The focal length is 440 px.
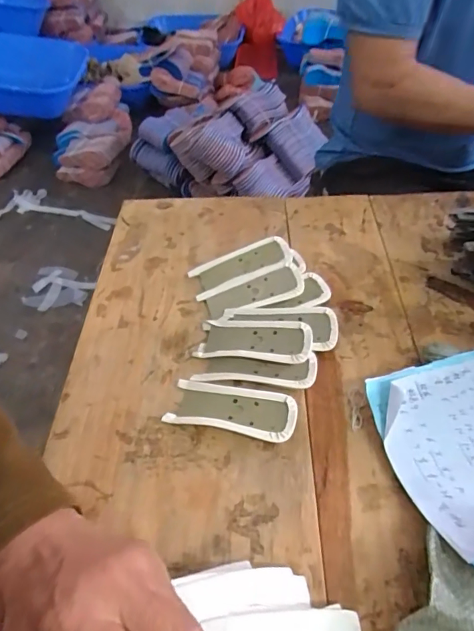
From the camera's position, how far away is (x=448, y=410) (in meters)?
0.398

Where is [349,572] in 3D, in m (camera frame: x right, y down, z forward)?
(0.084, 0.190, 0.338)

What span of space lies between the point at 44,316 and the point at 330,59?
6.053ft

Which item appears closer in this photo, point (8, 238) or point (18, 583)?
point (18, 583)

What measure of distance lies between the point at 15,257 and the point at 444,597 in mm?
1703

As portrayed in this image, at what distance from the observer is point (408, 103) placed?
2.189 ft

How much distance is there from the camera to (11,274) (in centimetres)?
159.5

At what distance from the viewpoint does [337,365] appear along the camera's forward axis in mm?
452

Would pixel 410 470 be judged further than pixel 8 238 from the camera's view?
No

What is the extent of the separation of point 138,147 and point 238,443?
65.70 inches

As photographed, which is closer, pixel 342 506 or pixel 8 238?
pixel 342 506

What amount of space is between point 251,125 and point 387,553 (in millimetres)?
1560

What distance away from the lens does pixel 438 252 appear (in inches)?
21.65

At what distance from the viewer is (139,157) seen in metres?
1.834

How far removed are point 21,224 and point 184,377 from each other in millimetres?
1596

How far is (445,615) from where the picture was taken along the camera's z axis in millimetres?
281

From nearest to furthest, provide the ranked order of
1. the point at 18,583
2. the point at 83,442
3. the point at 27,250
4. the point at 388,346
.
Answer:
the point at 18,583
the point at 83,442
the point at 388,346
the point at 27,250

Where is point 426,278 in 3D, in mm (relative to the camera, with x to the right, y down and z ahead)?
(226, -46, 522)

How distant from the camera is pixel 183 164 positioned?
165.6 centimetres

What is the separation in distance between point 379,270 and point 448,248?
100 millimetres

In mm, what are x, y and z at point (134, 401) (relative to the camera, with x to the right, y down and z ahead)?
(-98, 81, 433)

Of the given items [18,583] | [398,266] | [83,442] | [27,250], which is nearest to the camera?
[18,583]

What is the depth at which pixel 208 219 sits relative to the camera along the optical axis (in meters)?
0.601
